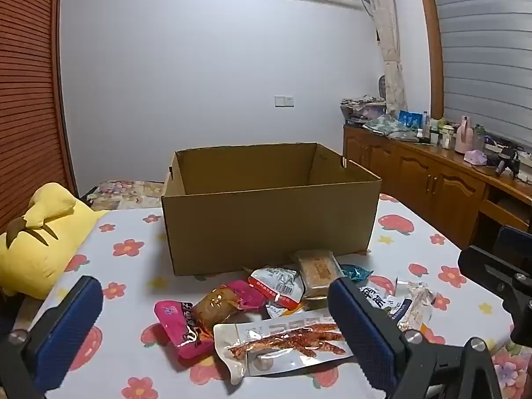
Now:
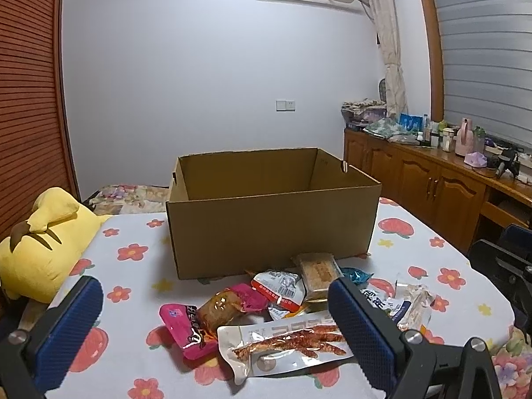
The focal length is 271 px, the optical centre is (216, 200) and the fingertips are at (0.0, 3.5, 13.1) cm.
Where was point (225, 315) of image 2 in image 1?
[221, 312]
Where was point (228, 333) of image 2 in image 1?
[224, 331]
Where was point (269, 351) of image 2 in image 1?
[267, 350]
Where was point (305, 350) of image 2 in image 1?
[304, 348]
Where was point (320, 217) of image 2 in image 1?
[319, 212]
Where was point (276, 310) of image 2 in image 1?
[274, 308]
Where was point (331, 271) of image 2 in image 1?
[330, 268]
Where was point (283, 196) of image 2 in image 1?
[281, 191]
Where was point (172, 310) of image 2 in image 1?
[167, 307]
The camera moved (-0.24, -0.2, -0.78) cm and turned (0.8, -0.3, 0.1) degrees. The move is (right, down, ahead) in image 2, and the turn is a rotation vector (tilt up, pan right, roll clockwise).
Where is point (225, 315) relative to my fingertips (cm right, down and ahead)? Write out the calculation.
Same point in image 1: (221, 312)
Lens distortion: small
Corrected for the turn = (221, 312) rotated by (-0.8, 0.3, -0.1) degrees = (223, 316)
Shift in x = 223 - 225 = -2 px, too small to triangulate
Estimated depth ≈ 27.3 cm
Right of the camera ≈ 0.9 cm
Down from the camera ≈ 12.3 cm
From the fingertips = (right, down, depth) - fingertips = (0.9, 12.3, 27.3) - (0.0, 3.5, 13.1) = (0.9, 8.8, 14.2) cm
Would closing now pinch that exact spot? no
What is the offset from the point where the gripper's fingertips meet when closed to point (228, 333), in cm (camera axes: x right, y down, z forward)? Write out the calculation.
Same point in image 1: (224, 331)
Lens distortion: too large to triangulate
Estimated depth ≈ 26.0 cm
Right of the camera ≈ 1.2 cm
Down from the camera ≈ 14.0 cm
From the fingertips = (right, down, depth) - fingertips = (1.2, 14.0, 26.0) - (0.0, 3.5, 13.1) = (1.2, 10.5, 12.9) cm
Would closing now pinch that exact spot? no
